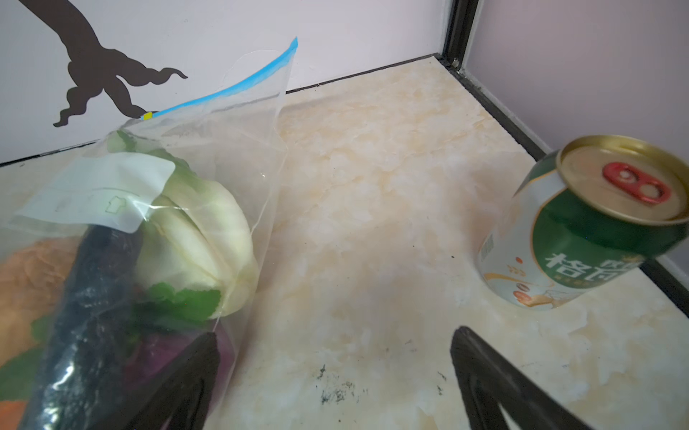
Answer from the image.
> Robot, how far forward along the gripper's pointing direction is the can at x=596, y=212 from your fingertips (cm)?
3.7 centimeters
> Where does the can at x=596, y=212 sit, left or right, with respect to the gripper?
right
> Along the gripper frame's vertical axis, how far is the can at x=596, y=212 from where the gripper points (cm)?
up 3.3 centimeters
